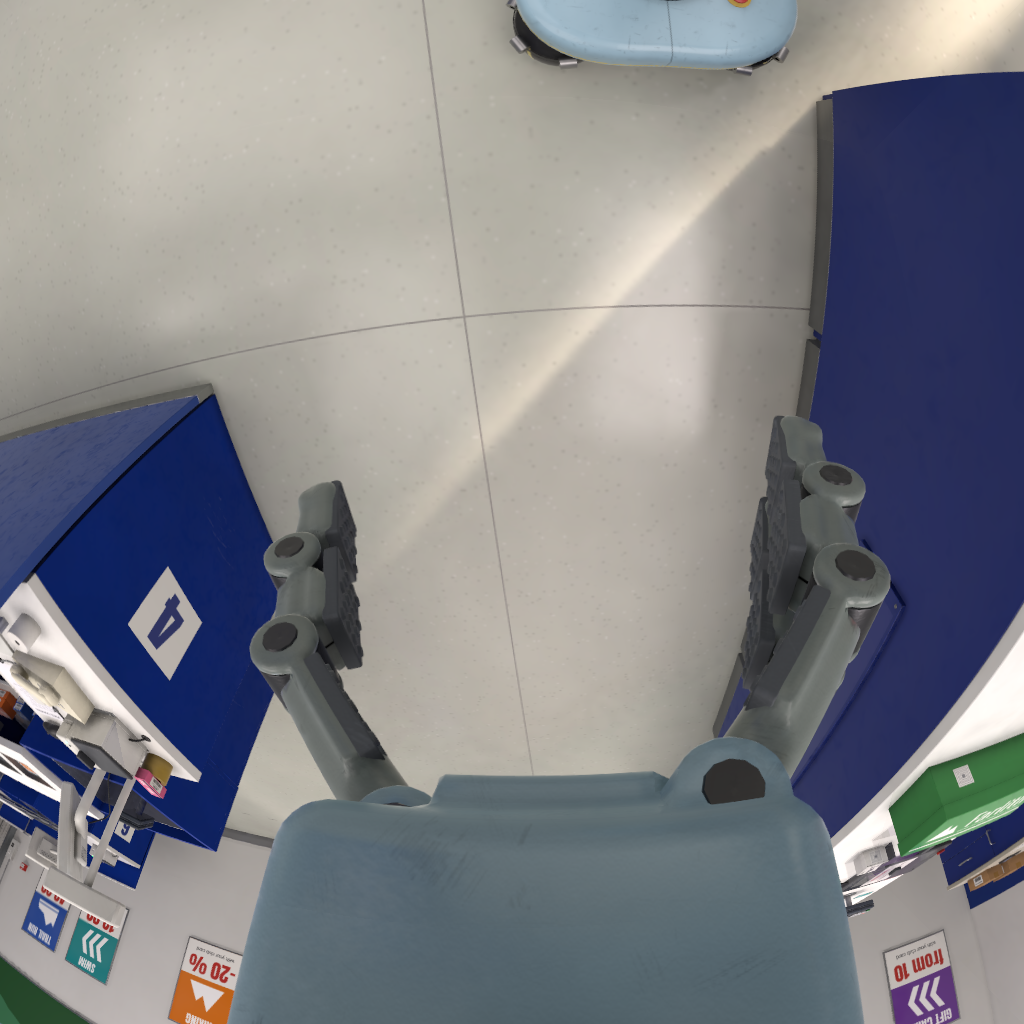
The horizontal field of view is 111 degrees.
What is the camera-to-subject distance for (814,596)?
0.247 feet

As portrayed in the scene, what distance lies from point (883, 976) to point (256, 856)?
530.9cm

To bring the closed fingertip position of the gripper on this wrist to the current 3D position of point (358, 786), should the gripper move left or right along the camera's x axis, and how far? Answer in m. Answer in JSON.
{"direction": "left", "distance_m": 0.036}

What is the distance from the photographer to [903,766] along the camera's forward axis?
72.8 cm

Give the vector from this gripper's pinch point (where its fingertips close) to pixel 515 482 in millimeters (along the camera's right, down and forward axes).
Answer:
(-2, -76, 1306)

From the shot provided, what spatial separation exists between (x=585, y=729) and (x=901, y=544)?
1695mm

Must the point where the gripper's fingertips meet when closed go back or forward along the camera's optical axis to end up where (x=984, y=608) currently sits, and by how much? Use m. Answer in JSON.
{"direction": "forward", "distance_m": 0.415}

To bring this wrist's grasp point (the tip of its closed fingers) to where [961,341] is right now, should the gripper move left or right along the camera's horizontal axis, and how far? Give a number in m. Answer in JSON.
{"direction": "right", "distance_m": 0.678}

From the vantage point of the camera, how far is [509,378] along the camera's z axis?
127.3 centimetres

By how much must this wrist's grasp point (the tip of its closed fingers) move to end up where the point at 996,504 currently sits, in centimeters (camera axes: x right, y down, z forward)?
(68.5, -0.6, 39.1)

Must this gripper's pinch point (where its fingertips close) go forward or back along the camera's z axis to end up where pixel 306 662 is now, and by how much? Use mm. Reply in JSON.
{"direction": "back", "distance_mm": 53}

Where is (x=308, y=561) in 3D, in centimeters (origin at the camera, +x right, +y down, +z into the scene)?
(-4.8, 1.2, 11.7)

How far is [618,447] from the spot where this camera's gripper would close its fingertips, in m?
1.263

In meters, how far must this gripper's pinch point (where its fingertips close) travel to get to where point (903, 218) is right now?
0.981

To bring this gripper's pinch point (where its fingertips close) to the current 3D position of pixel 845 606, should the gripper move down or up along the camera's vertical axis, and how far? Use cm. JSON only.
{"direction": "down", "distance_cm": 2.0}

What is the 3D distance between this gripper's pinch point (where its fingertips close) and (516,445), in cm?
125.0

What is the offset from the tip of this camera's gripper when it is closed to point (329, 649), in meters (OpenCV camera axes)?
(-0.051, 0.035, -0.038)

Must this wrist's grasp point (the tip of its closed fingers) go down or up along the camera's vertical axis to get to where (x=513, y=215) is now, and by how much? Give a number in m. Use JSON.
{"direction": "up", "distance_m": 0.646}

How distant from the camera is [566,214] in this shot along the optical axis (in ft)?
3.380

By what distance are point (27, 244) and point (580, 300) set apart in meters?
1.719
